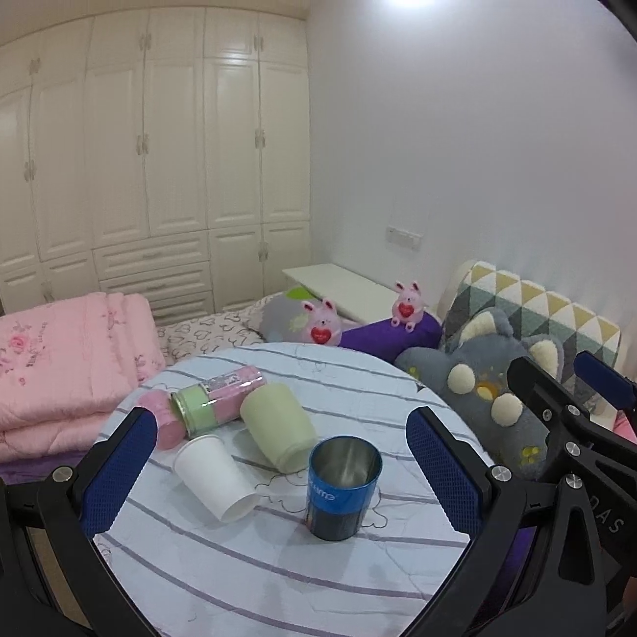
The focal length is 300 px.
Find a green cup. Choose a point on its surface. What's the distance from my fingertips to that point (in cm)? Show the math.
Where the fingertips would meet: pixel (278, 401), depth ≈ 13.1 cm
Green cup: pixel (279, 425), depth ≈ 34.5 cm
Forward = object depth - fingertip depth = 34.5 - 13.1 = 21.4 cm
Right of the fingertips ≈ 0.0 cm
Down from the fingertips ≈ 8.7 cm
Total distance = √(forward² + right² + down²) = √(21.4² + 0.0² + 8.7²) = 23.1 cm
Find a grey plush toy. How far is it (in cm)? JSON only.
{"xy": [470, 377], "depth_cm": 74.9}
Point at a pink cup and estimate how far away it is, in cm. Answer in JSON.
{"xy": [157, 401], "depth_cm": 38.1}
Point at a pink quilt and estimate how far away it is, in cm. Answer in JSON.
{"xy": [42, 379], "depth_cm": 71.7}
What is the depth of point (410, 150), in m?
1.20
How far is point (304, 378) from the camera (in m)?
0.52
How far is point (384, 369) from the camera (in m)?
0.53
